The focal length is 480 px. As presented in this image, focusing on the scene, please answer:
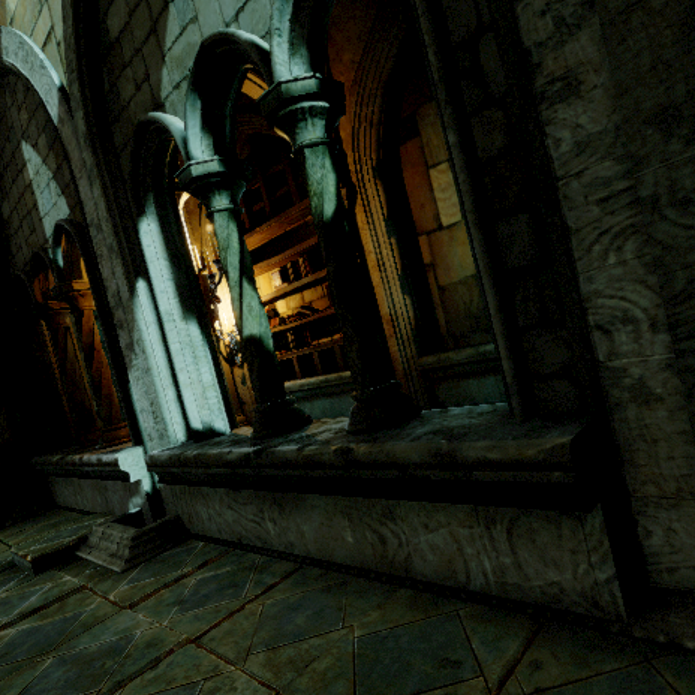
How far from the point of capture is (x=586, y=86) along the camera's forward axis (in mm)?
1499

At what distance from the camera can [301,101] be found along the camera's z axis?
2.48 metres

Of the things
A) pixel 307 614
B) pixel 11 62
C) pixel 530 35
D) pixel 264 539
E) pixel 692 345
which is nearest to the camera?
pixel 692 345

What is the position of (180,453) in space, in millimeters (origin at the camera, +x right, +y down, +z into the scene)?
(-1201, 776, 3628)

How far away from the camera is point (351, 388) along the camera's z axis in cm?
747

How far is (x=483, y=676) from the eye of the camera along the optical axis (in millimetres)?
1646

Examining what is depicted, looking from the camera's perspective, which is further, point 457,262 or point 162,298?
point 457,262

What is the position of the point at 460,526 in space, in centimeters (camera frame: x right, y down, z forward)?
(50, 78, 205)

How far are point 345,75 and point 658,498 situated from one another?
6.11 meters

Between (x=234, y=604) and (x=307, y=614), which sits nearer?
(x=307, y=614)

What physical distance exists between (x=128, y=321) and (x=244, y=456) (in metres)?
2.15

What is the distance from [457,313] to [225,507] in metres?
4.01

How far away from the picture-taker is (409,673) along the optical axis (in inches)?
69.8

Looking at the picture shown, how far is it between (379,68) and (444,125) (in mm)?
4688

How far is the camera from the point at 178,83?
3.37 metres

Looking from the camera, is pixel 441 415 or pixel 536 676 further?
pixel 441 415

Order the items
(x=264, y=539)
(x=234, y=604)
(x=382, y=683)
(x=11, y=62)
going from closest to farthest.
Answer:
1. (x=382, y=683)
2. (x=234, y=604)
3. (x=264, y=539)
4. (x=11, y=62)

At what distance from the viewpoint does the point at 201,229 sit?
923 centimetres

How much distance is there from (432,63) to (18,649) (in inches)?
151

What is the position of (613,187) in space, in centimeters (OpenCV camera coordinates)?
(87, -52, 149)

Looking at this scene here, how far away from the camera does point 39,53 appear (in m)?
4.71

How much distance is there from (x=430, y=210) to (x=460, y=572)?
5.17 meters

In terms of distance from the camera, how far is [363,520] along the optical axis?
98.6 inches
